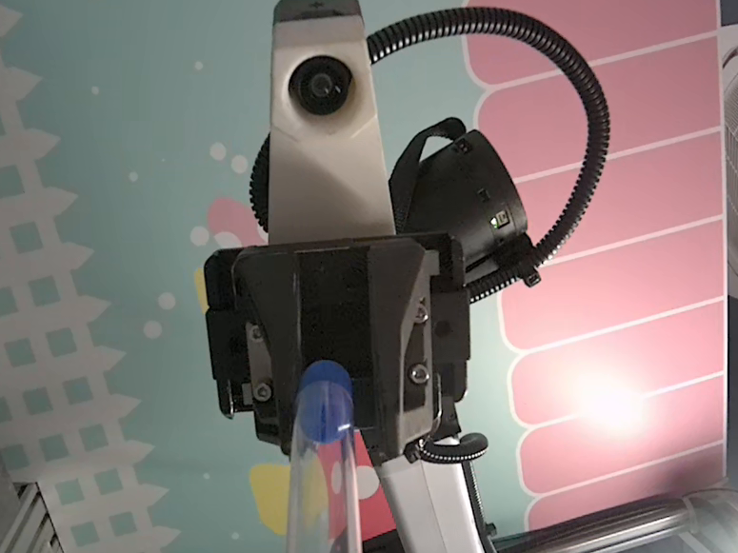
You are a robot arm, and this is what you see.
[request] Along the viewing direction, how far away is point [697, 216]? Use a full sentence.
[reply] Along the camera's viewing axis, point [697, 216] is 855mm out.
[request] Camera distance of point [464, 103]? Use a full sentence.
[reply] The depth of point [464, 103] is 767mm.
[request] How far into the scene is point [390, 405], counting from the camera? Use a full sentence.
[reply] From where the picture was taken, point [390, 405] is about 217mm away.
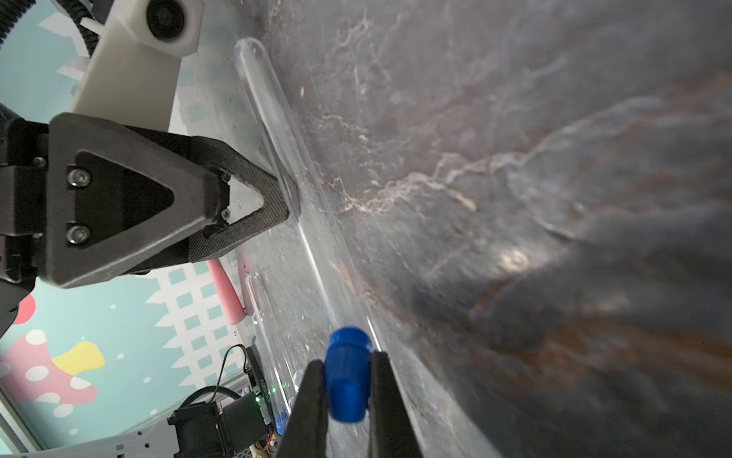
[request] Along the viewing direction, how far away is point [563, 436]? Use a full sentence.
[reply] Along the camera's viewing axis, point [563, 436] is 68mm out.
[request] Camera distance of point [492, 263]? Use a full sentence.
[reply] The depth of point [492, 263] is 68mm.
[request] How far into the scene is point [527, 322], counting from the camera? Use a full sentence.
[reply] From where the picture was taken, point [527, 322] is about 66mm away.
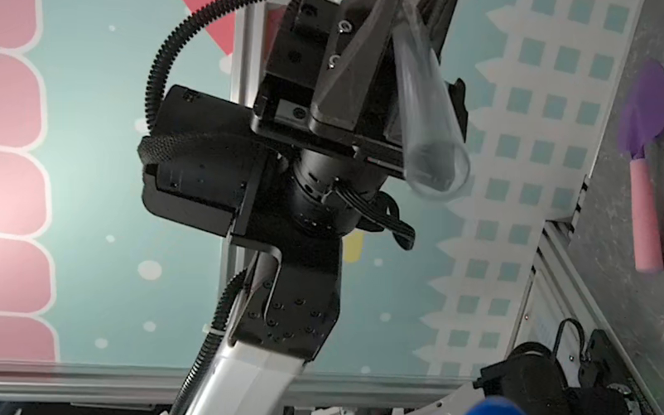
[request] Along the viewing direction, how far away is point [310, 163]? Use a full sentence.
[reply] Along the camera's viewing axis, point [310, 163] is 317mm out.
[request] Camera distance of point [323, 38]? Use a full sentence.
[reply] The depth of point [323, 38] is 283mm.
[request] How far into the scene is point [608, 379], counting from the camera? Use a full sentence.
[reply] From where the picture was taken, point [608, 379] is about 528mm away.
